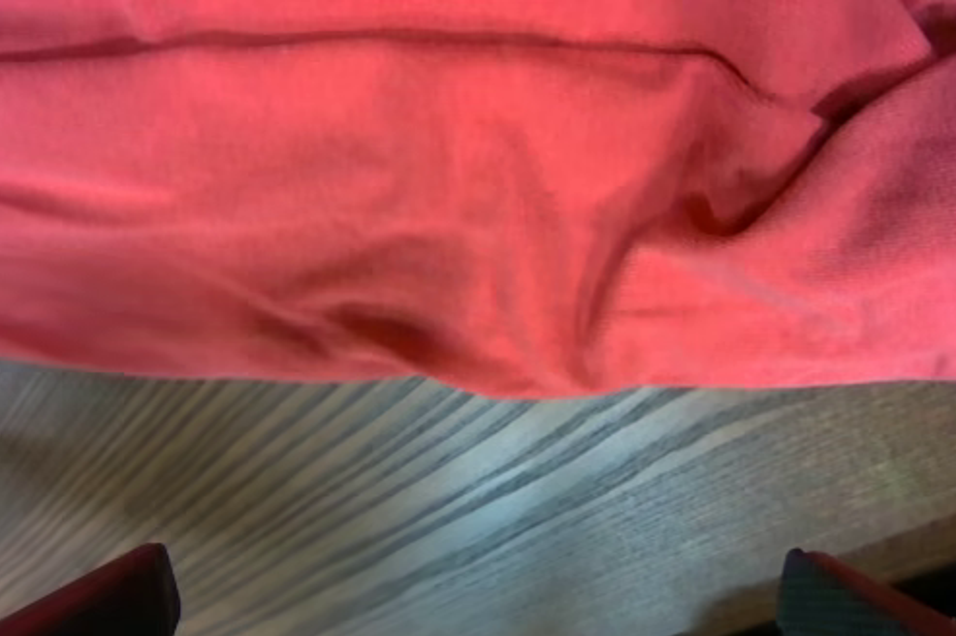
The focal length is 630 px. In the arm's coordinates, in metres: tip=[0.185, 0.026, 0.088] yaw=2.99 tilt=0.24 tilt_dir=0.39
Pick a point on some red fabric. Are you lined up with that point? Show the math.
Red fabric: at (520, 196)
Spot straight below the gripper: (565, 289)
Error right in the image ≈ -0.014 m
Error up in the image ≈ 0.026 m
Image right, in the arm's axes = (cos(yaw), sin(yaw)) = (cos(2.99), sin(2.99)) = (-0.989, 0.151)
Image up, in the arm's axes = (-sin(yaw), cos(yaw)) = (-0.151, -0.989)
Move = error right * image right + error up * image up = -0.014 * (-0.989, 0.151) + 0.026 * (-0.151, -0.989) = (0.010, -0.028) m
Goal = tip + move = (0.185, 0.026) + (0.010, -0.028) = (0.195, -0.002) m
Distance to move = sqrt(0.010^2 + (-0.028)^2) = 0.030 m
Lined up (within 0.02 m)? 0.030 >= 0.02, so no
